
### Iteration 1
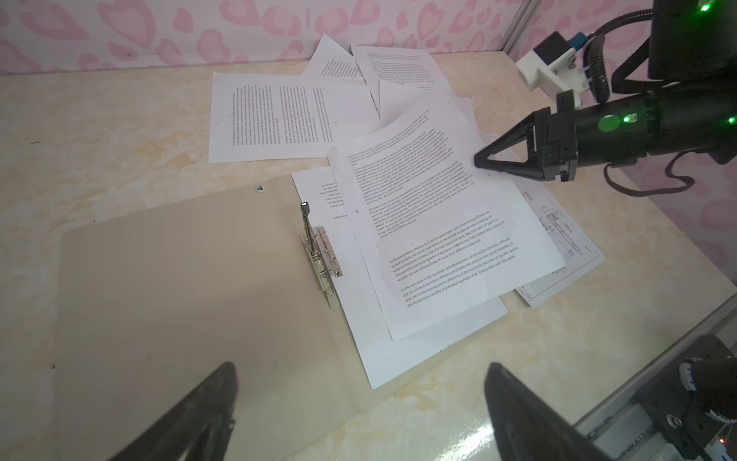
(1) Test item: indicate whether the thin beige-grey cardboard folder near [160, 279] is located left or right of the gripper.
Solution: left

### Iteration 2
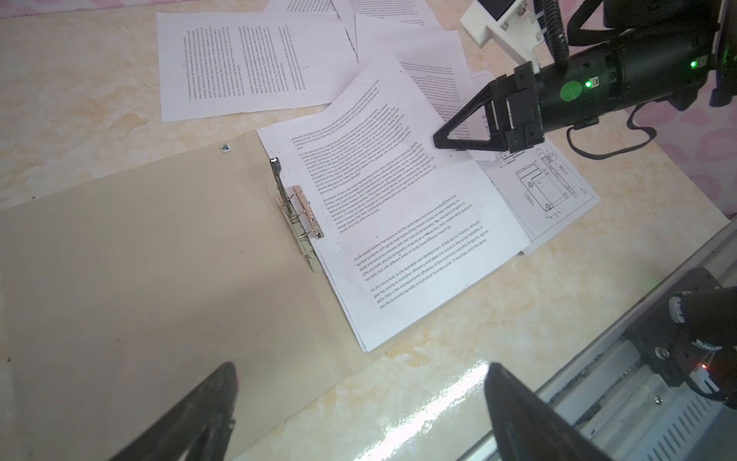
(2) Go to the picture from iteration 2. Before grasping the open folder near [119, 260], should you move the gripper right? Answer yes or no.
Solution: no
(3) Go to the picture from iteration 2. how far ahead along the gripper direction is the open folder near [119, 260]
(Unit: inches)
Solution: 6.5
